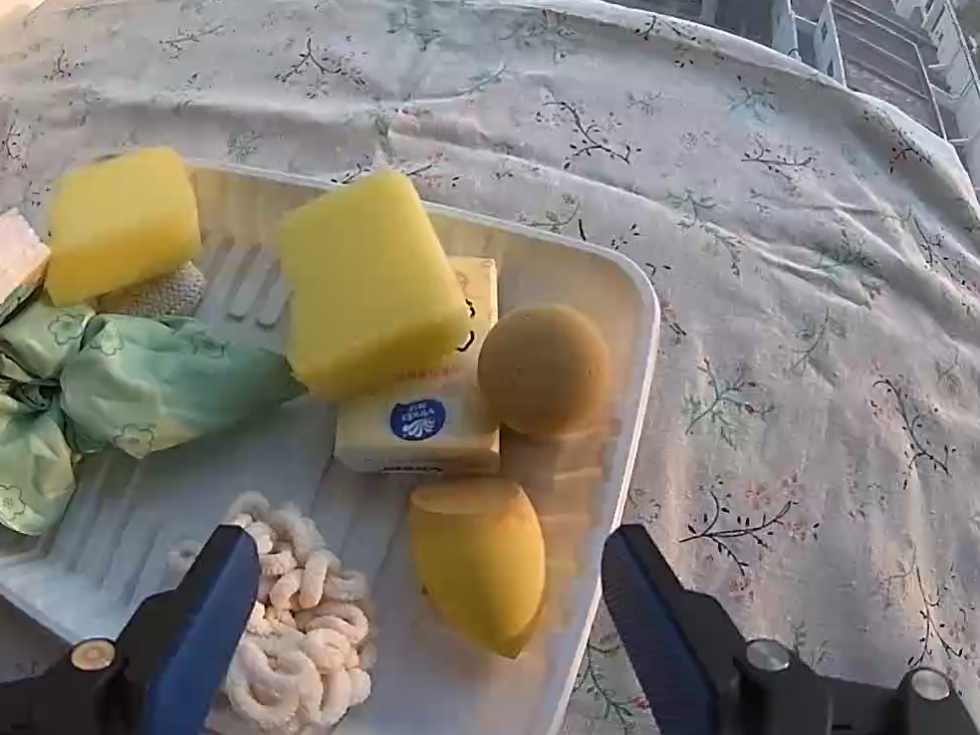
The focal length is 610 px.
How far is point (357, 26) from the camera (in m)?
0.329
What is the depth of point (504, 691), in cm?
18.1
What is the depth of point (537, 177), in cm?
26.6
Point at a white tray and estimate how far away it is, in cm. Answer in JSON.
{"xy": [456, 725], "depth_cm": 17.6}
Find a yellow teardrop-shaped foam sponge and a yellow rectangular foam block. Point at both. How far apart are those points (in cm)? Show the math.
Yellow teardrop-shaped foam sponge: pixel (473, 528), depth: about 16.8 cm
Yellow rectangular foam block: pixel (378, 312), depth: about 18.2 cm
Offset in the image plane: about 6.8 cm
Depth offset = 18.2 - 16.8 = 1.4 cm
Distance = sqrt(offset in the image plane^2 + depth offset^2) = sqrt(6.8^2 + 1.4^2) = 6.9 cm
